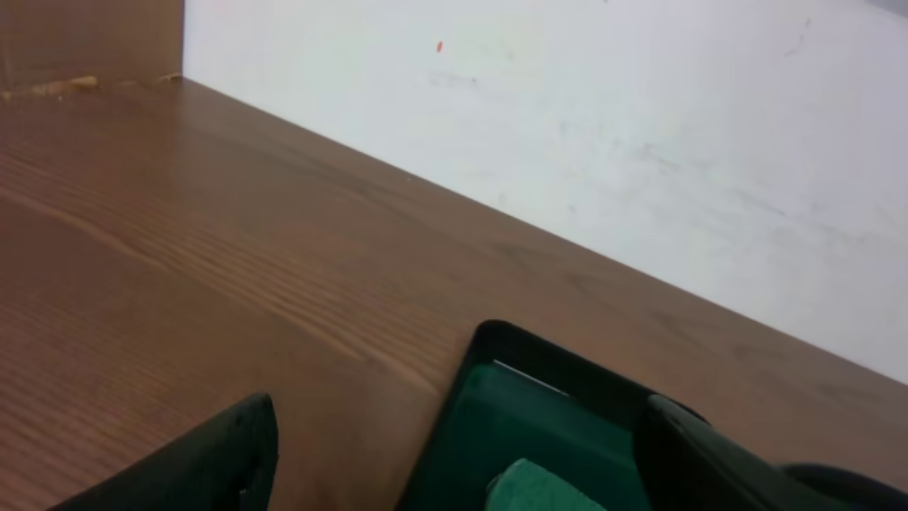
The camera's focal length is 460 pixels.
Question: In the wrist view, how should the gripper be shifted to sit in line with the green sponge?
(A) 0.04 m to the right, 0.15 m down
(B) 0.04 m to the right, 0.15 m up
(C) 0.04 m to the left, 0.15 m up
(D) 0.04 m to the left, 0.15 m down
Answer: A

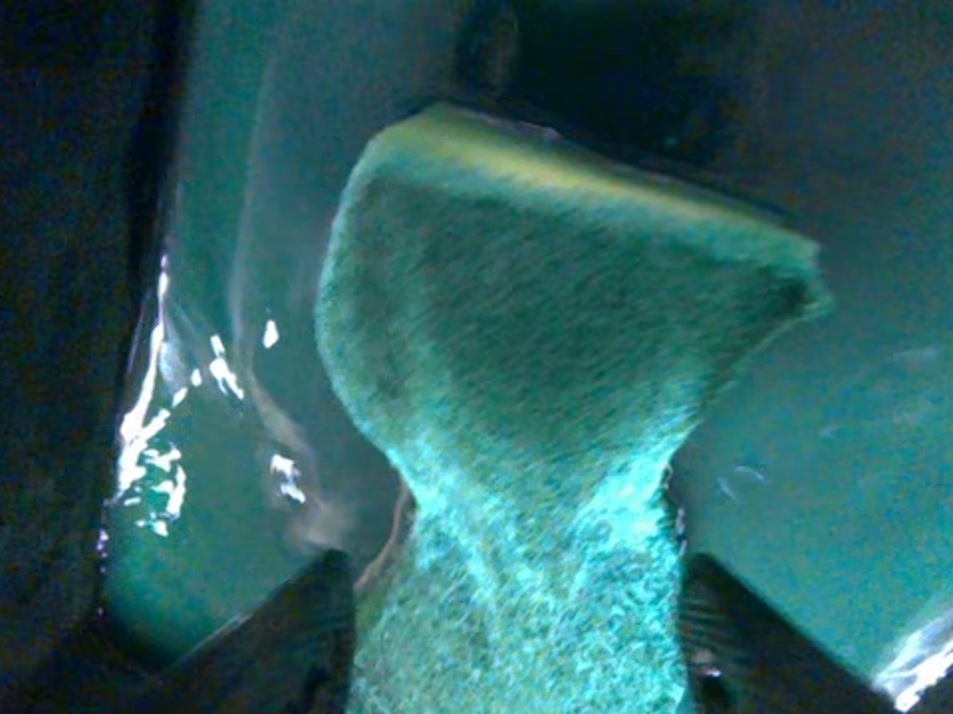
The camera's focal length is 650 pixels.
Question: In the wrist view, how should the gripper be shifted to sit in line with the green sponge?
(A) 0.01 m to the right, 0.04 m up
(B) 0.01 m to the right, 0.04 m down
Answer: A

